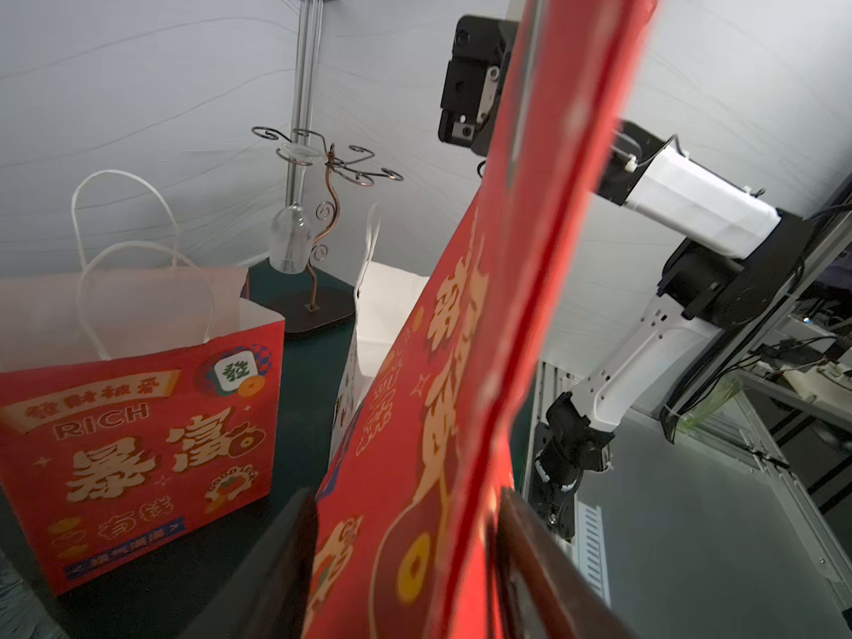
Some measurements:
From the end effector fingertips to the red paper bag printed RICH at column 122, row 443 it is 32.6 centimetres.
